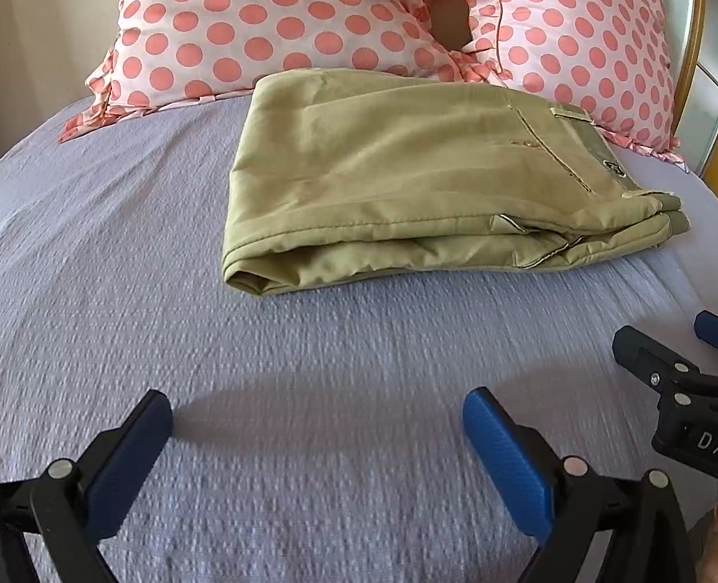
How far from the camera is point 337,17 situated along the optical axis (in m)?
0.294

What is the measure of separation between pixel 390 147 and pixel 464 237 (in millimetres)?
92

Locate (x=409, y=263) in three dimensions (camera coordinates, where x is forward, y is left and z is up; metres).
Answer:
(0.136, -0.020, 0.011)

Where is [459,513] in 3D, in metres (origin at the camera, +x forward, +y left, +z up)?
(0.091, -0.034, -0.069)

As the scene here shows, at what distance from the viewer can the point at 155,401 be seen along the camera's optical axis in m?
0.091

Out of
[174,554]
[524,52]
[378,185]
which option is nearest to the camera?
[174,554]

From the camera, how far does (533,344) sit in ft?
0.452

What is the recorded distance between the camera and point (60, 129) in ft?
0.934

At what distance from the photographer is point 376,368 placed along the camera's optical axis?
0.124 m

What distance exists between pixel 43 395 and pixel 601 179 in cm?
37.1

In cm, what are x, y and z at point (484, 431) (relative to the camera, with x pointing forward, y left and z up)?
(9.7, -3.9, -4.2)

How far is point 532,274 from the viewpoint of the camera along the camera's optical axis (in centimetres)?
16.7

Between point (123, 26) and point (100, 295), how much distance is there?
0.361m

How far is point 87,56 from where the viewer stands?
361 mm

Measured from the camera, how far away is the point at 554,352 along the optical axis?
0.446 feet

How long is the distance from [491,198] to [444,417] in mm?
93

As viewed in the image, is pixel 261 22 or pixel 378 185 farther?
pixel 261 22

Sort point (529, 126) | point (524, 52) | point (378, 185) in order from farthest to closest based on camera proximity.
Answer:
point (524, 52) → point (529, 126) → point (378, 185)

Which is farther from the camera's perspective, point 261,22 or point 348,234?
point 261,22

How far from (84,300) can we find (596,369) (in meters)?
0.240

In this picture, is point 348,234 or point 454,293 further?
point 454,293

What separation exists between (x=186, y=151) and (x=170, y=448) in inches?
8.52

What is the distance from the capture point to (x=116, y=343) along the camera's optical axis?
11.7 cm
